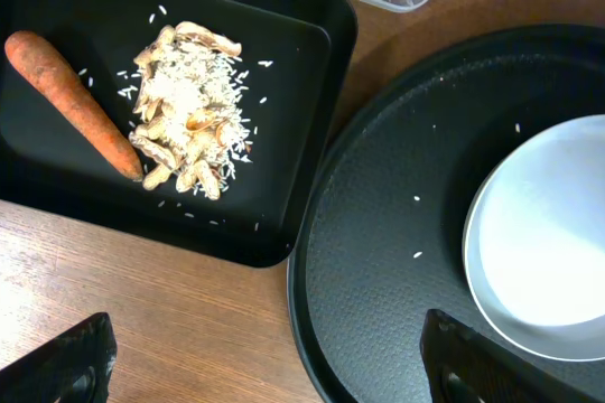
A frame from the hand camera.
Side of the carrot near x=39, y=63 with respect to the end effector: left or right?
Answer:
Left
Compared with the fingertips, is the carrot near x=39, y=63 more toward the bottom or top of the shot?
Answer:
Top
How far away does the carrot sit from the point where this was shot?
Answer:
0.237 m
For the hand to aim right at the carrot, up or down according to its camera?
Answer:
Up
